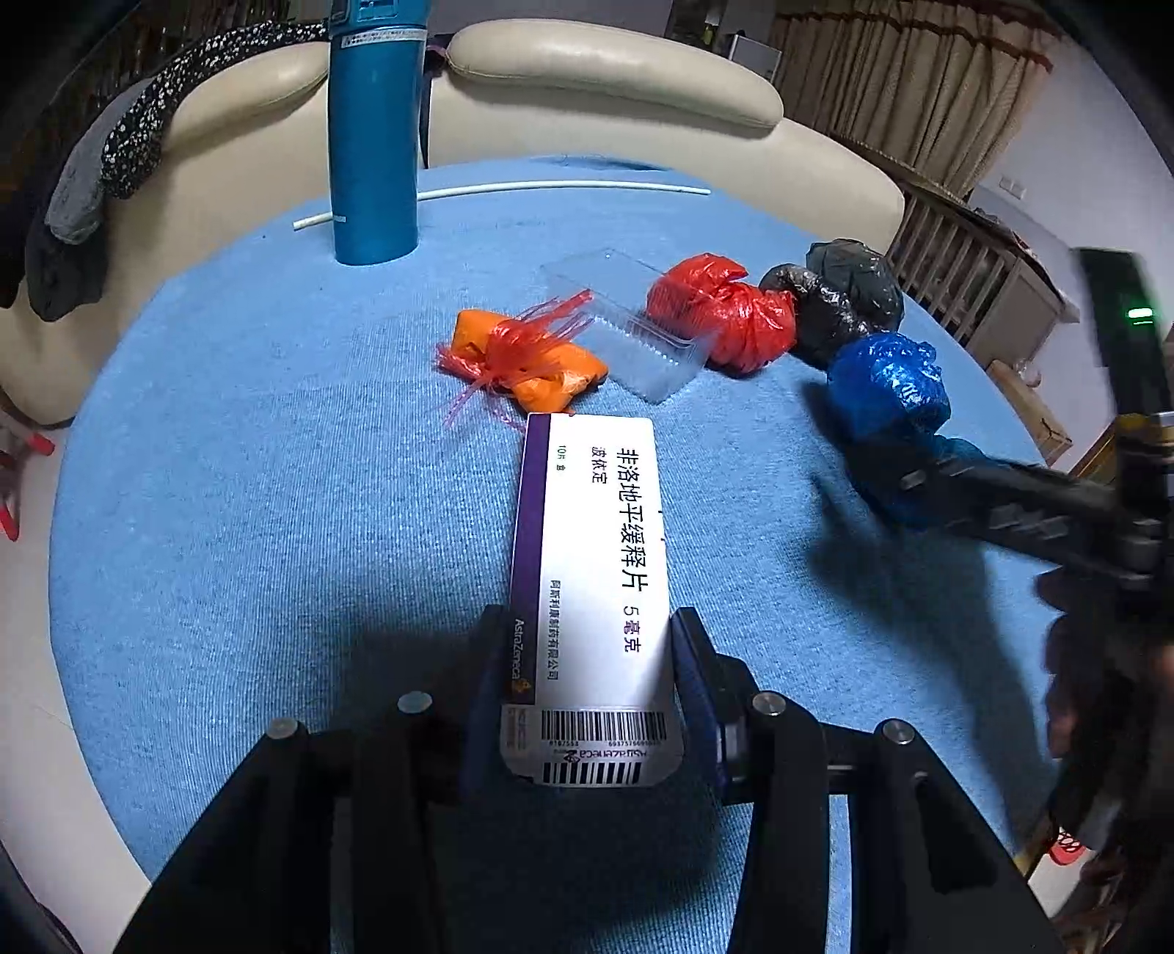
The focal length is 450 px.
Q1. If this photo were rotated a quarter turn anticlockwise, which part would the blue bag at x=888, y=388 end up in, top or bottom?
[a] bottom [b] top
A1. [b]

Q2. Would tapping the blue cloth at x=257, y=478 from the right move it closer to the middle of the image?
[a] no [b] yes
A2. [a]

